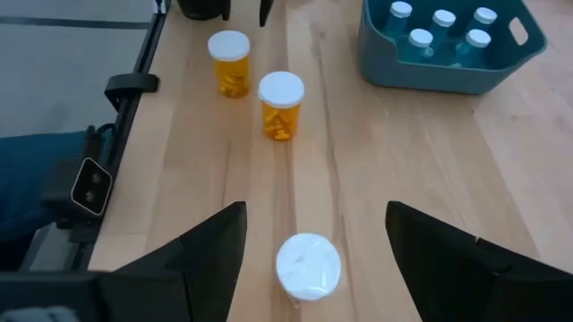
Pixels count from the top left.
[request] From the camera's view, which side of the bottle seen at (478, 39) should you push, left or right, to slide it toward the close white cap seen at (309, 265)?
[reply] Right.
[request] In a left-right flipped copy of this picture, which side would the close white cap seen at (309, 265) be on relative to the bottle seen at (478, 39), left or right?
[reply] Right.
